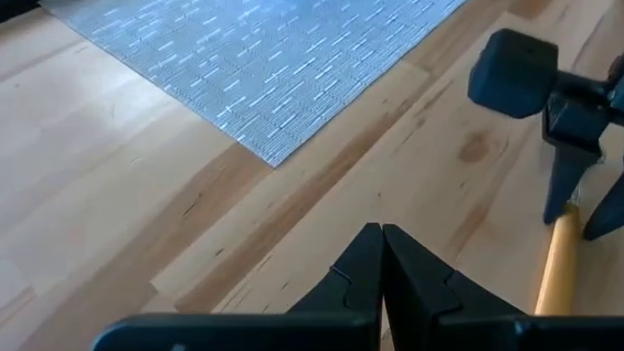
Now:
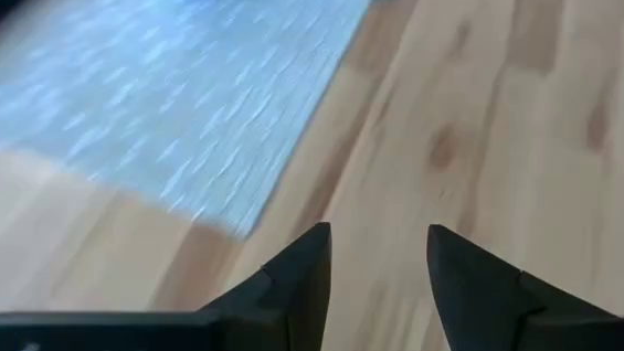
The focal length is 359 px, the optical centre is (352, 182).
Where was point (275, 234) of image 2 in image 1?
[300, 173]
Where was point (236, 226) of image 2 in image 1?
[269, 157]
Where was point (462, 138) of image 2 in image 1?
[496, 143]
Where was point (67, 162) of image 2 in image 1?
[149, 73]
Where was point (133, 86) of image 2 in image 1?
[221, 32]
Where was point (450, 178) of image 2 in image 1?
[475, 172]
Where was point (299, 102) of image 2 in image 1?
[357, 77]
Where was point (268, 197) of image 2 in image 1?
[305, 142]
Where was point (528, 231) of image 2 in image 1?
[538, 236]
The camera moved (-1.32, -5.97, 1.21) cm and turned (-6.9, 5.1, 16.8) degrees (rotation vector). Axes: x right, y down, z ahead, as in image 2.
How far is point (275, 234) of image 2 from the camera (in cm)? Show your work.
Match in image 1: (300, 173)
Lens distortion: small
With the camera's turn undone = (300, 173) rotated by (6.9, -5.1, -16.8) degrees = (260, 150)
Shift in y = 150 - 234 = -84 px
Pixels from centre = 150 - 182 = -32 px
Depth = (focal length * move down - pixels from centre * move ahead) / shift = (359 * (-5.97) - (-32) * 1.21) / (-84) = (-2143.23 - (-38.72)) / (-84) = -2104.51 / (-84) = 25.1 cm
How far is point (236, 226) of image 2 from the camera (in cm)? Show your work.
Match in image 1: (269, 157)
Lens distortion: small
With the camera's turn undone = (269, 157) rotated by (6.9, -5.1, -16.8) degrees = (223, 143)
Shift in y = 143 - 226 = -83 px
Pixels from centre = 143 - 182 = -39 px
Depth = (focal length * move down - pixels from centre * move ahead) / shift = (359 * (-5.97) - (-39) * 1.21) / (-83) = (-2143.23 - (-47.19)) / (-83) = -2096.04 / (-83) = 25.3 cm
